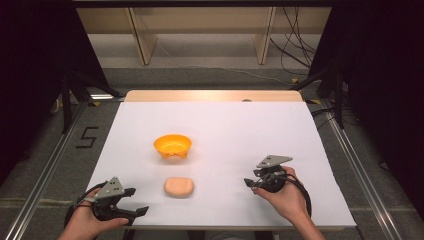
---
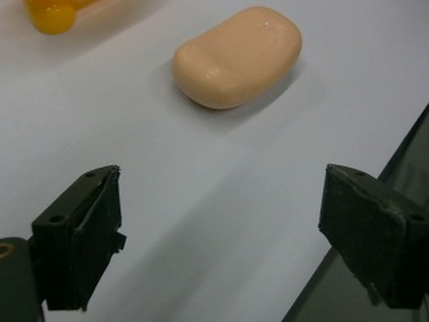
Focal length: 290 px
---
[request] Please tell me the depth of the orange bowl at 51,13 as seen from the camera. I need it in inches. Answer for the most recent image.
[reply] It's roughly 7.2 inches from the lens.
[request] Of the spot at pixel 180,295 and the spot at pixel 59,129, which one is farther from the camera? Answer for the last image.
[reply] The spot at pixel 59,129 sits farther back.
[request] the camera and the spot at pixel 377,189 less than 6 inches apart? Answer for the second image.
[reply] yes
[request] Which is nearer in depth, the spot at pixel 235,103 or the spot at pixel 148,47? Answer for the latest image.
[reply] Looks like the spot at pixel 235,103.
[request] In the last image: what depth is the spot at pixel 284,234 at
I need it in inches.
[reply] Roughly 6.0 inches from the viewpoint.
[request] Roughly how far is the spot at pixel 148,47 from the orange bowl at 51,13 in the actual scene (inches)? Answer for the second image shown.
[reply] roughly 2.5 inches
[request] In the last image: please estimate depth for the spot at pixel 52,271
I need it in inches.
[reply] It's roughly 2.4 inches from the lens.
